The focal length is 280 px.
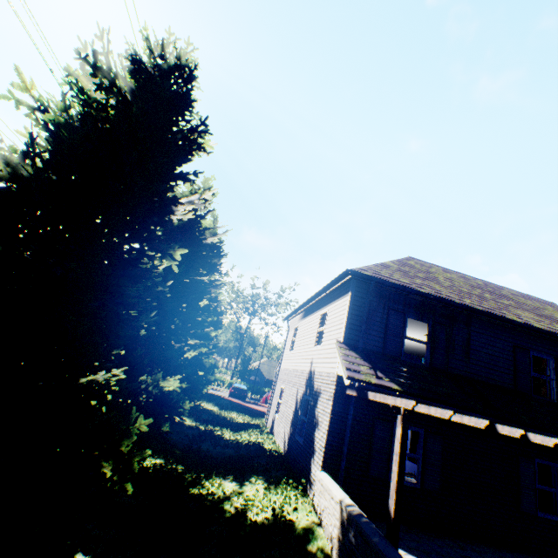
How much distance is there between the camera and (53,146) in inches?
186

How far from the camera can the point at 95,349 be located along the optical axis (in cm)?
408

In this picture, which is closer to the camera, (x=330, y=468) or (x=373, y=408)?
(x=330, y=468)

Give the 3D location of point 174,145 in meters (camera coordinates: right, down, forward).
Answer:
(-2.22, -2.86, 5.96)

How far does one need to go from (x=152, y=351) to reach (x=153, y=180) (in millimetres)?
6729

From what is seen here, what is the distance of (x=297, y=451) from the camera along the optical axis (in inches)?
401

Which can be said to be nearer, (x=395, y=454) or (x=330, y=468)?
(x=395, y=454)

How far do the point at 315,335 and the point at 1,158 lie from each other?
35.7ft

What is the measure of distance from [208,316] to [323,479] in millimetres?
15771

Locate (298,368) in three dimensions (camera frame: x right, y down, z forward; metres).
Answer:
(0.95, 4.31, 13.47)

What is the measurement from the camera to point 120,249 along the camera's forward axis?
14.0ft

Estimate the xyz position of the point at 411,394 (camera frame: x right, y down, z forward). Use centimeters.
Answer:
(369, 321, 775)

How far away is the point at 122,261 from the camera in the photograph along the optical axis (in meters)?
5.34

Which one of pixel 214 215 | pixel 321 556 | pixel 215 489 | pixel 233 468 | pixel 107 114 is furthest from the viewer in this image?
pixel 214 215

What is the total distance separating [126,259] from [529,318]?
14389 mm

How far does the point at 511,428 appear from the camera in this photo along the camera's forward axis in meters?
5.85

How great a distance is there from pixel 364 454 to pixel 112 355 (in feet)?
24.5

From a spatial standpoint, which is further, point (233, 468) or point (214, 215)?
point (214, 215)

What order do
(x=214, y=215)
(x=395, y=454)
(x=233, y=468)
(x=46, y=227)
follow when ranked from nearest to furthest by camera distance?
(x=46, y=227), (x=395, y=454), (x=233, y=468), (x=214, y=215)

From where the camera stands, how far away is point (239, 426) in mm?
15445

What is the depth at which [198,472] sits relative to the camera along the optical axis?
934 centimetres

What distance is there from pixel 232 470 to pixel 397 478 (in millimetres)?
6426

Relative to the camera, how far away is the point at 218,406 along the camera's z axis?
66.7 ft
